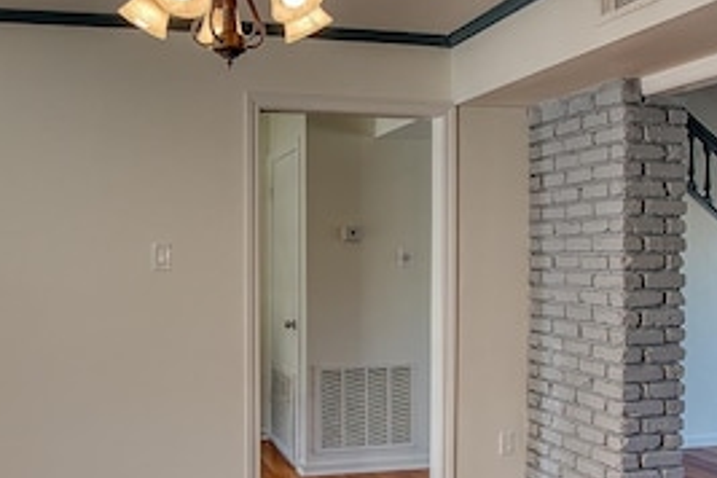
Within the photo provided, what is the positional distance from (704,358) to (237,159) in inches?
152

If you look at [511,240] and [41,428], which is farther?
[511,240]

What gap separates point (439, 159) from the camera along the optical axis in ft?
12.4

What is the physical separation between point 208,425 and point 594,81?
2201 mm

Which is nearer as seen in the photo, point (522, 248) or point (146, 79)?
point (146, 79)

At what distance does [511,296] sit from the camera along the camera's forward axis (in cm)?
386

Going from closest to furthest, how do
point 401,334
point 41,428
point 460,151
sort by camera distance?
point 41,428 → point 460,151 → point 401,334

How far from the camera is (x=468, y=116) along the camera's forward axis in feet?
12.4

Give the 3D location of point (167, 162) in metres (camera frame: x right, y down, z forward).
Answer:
(-0.85, -0.33, 3.32)

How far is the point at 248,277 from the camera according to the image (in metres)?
3.41

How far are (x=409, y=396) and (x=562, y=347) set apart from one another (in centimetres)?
151

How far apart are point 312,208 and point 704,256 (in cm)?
282

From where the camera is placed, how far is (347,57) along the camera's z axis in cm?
357

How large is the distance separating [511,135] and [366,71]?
2.61 ft

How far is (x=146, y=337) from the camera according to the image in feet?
10.8

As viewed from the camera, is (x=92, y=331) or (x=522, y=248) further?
(x=522, y=248)

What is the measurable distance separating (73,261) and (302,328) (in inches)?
70.1

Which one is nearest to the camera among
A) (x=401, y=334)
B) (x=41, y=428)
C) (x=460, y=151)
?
(x=41, y=428)

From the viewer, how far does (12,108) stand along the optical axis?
3121 millimetres

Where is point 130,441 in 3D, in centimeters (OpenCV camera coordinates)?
(-101, 89, 325)

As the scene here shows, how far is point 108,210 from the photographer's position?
3230mm

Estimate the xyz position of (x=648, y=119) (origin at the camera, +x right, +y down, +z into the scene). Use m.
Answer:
(1.14, -0.48, 3.33)

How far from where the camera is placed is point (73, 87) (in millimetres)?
3199
